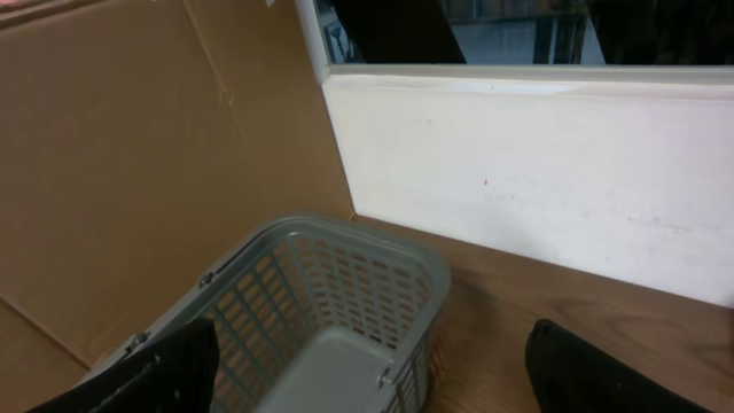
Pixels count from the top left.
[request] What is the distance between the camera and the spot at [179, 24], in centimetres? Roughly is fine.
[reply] About 52 cm
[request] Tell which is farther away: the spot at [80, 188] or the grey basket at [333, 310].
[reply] The grey basket at [333, 310]
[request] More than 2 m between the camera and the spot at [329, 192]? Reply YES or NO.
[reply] NO
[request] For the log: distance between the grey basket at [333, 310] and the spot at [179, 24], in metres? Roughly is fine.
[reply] About 0.50 m
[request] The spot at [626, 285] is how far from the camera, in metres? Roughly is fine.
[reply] About 0.68 m
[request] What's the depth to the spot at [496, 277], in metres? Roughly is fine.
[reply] About 0.75 m
